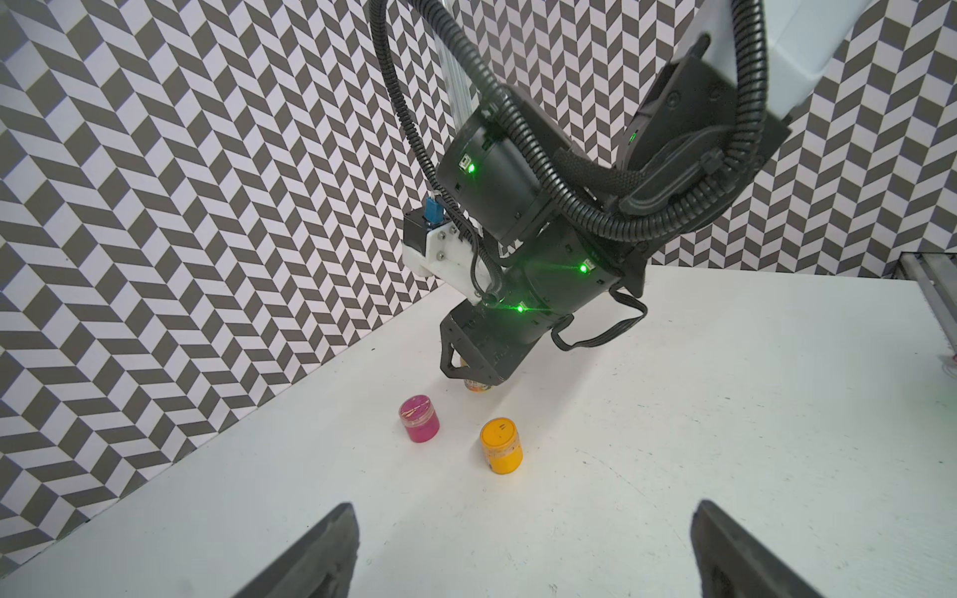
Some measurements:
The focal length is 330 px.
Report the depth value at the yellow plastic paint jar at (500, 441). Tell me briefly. Estimated at 0.294 meters.
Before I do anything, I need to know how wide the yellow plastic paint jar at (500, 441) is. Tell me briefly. About 0.032 meters across.
